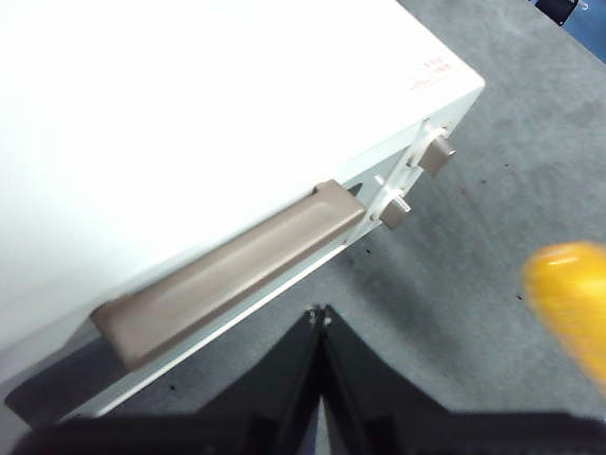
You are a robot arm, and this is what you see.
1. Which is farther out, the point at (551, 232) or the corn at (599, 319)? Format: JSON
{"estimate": "point at (551, 232)"}
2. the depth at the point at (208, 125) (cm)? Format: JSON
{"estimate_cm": 24.1}
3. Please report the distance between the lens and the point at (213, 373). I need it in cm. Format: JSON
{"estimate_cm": 37.7}
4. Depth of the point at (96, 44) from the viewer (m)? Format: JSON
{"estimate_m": 0.253}
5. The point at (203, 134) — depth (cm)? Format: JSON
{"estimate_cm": 23.7}
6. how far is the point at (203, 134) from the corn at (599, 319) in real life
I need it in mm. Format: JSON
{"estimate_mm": 209}
